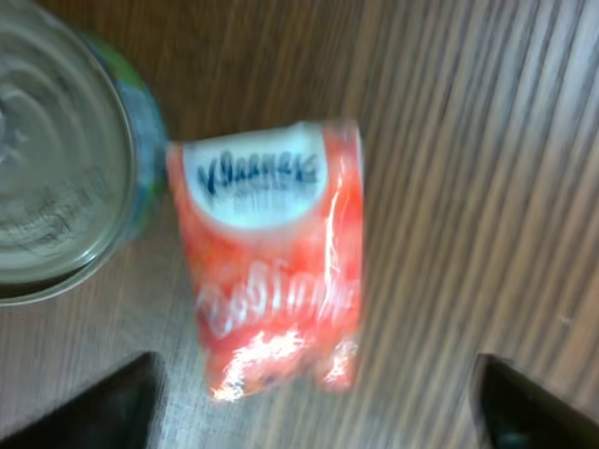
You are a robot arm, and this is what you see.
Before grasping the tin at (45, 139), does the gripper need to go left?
Yep.
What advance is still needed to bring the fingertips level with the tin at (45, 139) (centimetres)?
Around 2.5 cm.
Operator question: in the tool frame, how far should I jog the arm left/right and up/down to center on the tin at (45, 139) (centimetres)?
6.6 cm left, then 4.9 cm up.
